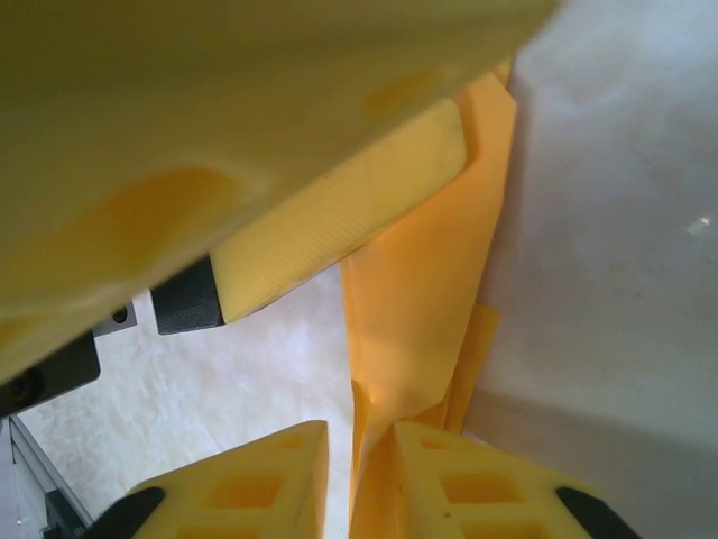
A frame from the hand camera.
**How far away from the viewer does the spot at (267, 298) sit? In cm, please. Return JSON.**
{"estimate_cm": 9.3}

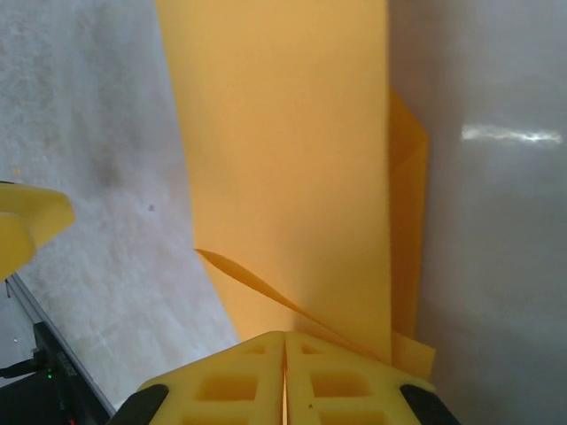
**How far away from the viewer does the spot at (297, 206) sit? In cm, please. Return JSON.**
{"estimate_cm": 9.8}

